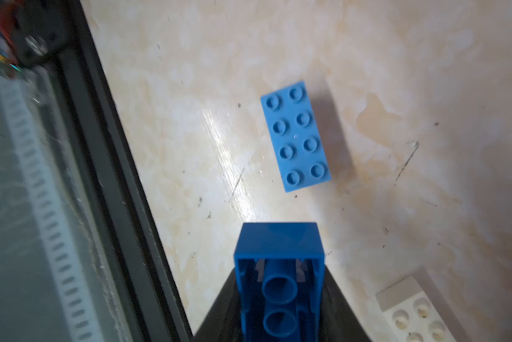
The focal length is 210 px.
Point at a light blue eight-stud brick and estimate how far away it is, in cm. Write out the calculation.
Location: (296, 135)
Edges: (272, 143), (318, 130)
Size in the image = sqrt((318 - 272)^2 + (143 - 130)^2) = 48 px
True size: about 3.1 cm
Distance from the camera = focal length * true size / size in the image = 210 * 3.1 / 48 = 13.6 cm
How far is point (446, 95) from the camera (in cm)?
15.6
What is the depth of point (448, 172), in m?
0.15
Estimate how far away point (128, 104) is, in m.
0.20
